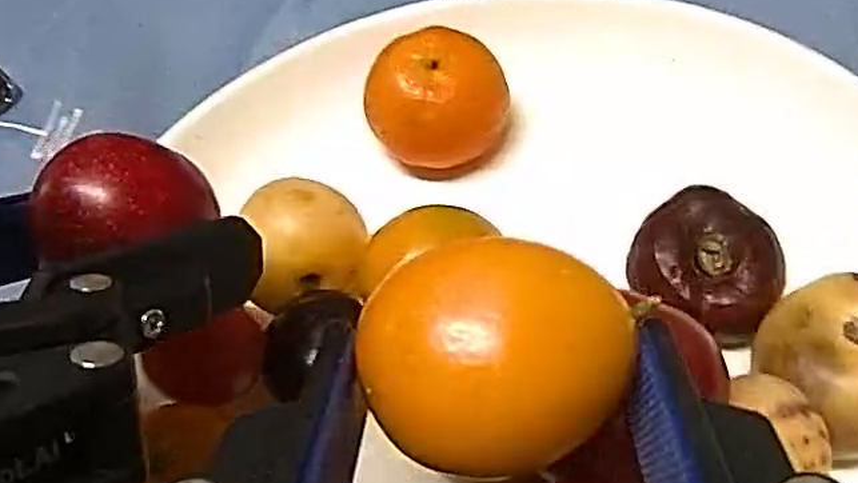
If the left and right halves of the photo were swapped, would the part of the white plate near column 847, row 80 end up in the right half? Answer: No
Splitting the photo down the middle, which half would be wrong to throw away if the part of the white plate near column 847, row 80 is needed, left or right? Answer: Right
